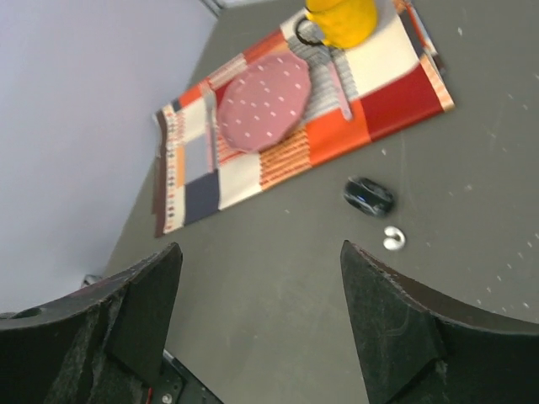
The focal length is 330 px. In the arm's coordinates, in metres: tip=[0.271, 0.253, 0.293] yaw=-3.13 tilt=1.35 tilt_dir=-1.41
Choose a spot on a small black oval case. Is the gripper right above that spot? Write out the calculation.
Small black oval case: at (368, 196)
Where the gripper would land: (405, 311)
Offset right in the image ~ -0.015 m
Offset up in the image ~ 0.134 m
Image right, in the arm's axes = (cos(yaw), sin(yaw)) = (cos(-3.13), sin(-3.13)) = (-1.000, -0.012)
Image up, in the arm's axes = (-sin(yaw), cos(yaw)) = (0.012, -1.000)
Move = offset right * image right + offset up * image up = -0.015 * (-1.000, -0.012) + 0.134 * (0.012, -1.000) = (0.017, -0.134) m
New position = tip + move = (0.271, 0.253) + (0.017, -0.134) = (0.288, 0.119) m
Distance to move = sqrt(0.017**2 + (-0.134)**2) = 0.135 m
Lined up (within 0.02 m)? 0.135 >= 0.02, so no
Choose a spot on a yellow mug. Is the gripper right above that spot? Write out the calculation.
Yellow mug: at (341, 18)
Where the gripper would land: (405, 311)
Offset right in the image ~ -0.003 m
Offset up in the image ~ 0.394 m
Image right, in the arm's axes = (cos(yaw), sin(yaw)) = (cos(-3.13), sin(-3.13)) = (-1.000, -0.012)
Image up, in the arm's axes = (-sin(yaw), cos(yaw)) = (0.012, -1.000)
Move = offset right * image right + offset up * image up = -0.003 * (-1.000, -0.012) + 0.394 * (0.012, -1.000) = (0.008, -0.394) m
New position = tip + move = (0.271, 0.253) + (0.008, -0.394) = (0.279, -0.141) m
Distance to move = sqrt(0.008**2 + (-0.394)**2) = 0.394 m
Lined up (within 0.02 m)? 0.394 >= 0.02, so no
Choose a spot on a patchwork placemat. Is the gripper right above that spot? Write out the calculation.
Patchwork placemat: at (392, 93)
Where the gripper would land: (405, 311)
Offset right in the image ~ 0.033 m, after correcting for the viewing angle (in raw pixels, the point is left of the landing spot)
Offset up in the image ~ 0.283 m
Image right, in the arm's axes = (cos(yaw), sin(yaw)) = (cos(-3.13), sin(-3.13)) = (-1.000, -0.012)
Image up, in the arm's axes = (-sin(yaw), cos(yaw)) = (0.012, -1.000)
Move = offset right * image right + offset up * image up = 0.033 * (-1.000, -0.012) + 0.283 * (0.012, -1.000) = (-0.030, -0.283) m
New position = tip + move = (0.271, 0.253) + (-0.030, -0.283) = (0.241, -0.030) m
Distance to move = sqrt((-0.030)**2 + (-0.283)**2) = 0.285 m
Lined up (within 0.02 m)? 0.285 >= 0.02, so no
